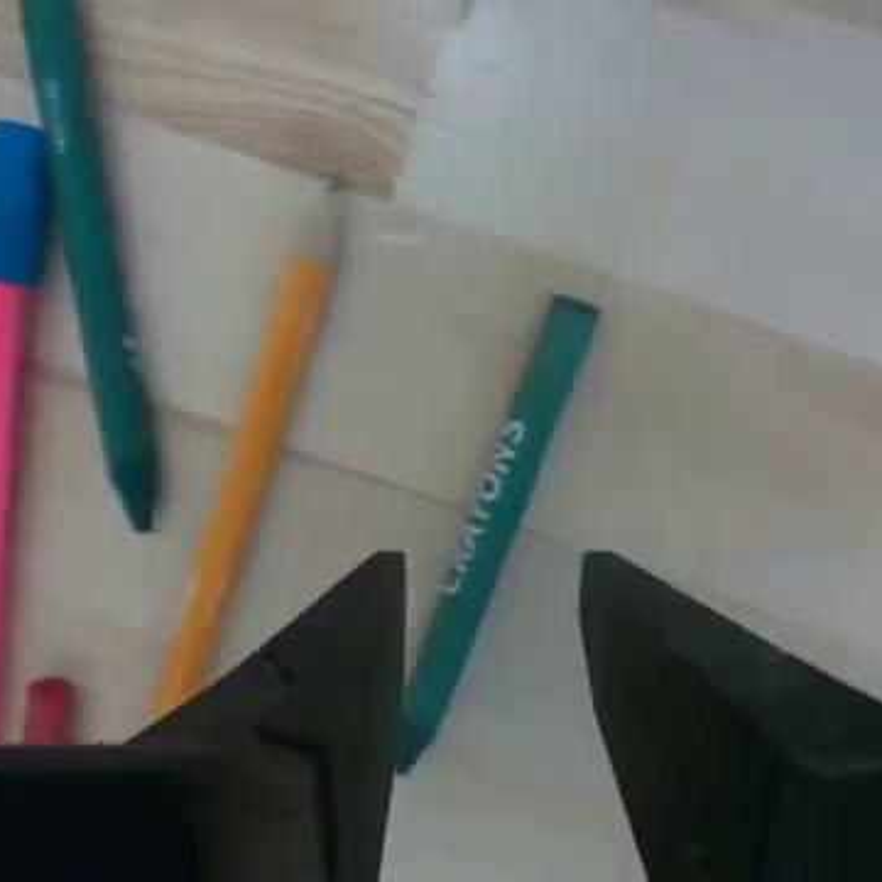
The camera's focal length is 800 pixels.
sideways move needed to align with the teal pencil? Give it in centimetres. 0.2 right
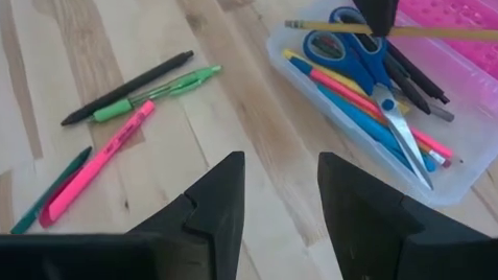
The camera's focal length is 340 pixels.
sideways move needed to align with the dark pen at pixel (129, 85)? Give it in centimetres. 13.2 left
